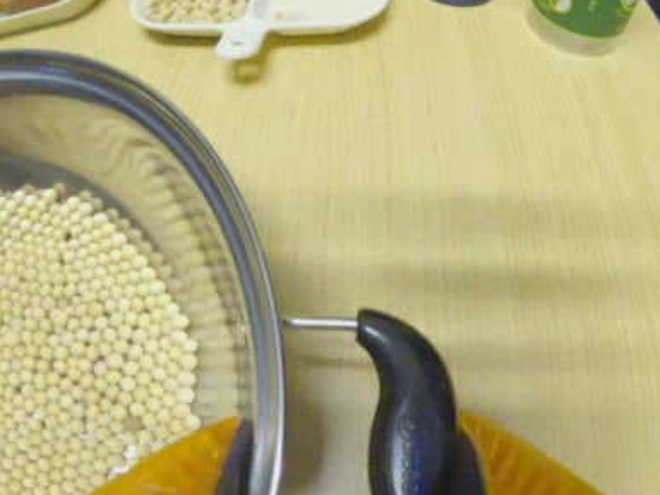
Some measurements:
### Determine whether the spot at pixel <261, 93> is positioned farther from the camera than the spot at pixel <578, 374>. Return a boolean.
true

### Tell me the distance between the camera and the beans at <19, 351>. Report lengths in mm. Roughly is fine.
around 195 mm

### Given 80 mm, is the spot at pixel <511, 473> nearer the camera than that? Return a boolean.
false

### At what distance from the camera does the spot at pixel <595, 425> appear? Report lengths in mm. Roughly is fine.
around 192 mm

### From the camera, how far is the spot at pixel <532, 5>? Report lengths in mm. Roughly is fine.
around 291 mm

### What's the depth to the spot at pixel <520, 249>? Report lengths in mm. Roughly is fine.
around 231 mm

